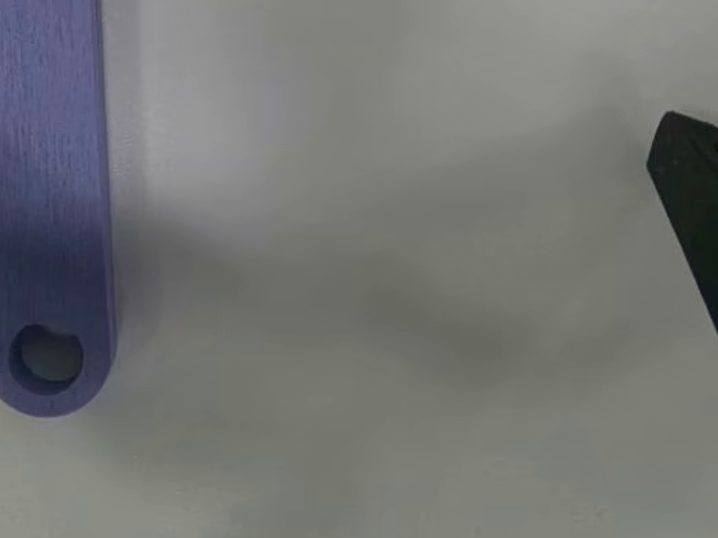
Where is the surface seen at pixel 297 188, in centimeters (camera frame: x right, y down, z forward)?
(-0.9, -1.2, 12.6)

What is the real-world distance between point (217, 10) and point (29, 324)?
51 mm

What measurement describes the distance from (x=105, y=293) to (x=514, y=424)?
6.2cm

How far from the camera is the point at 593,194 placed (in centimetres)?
13.2

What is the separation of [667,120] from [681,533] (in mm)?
61

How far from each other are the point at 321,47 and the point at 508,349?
0.169ft

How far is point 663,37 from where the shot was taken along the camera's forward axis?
131 millimetres

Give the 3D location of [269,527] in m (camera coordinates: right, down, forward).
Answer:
(-0.013, 0.037, 0.132)

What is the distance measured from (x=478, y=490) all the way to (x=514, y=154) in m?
0.05

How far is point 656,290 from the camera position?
136 millimetres

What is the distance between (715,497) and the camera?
0.463ft

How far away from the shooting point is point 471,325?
0.434 ft

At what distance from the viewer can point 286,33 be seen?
123 mm

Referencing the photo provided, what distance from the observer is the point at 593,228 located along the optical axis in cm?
13.3

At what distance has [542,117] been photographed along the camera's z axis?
13.0cm

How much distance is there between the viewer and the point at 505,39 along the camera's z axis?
128 millimetres

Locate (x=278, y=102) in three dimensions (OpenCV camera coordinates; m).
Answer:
(-0.012, -0.024, 0.124)

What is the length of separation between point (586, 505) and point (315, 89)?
73 mm
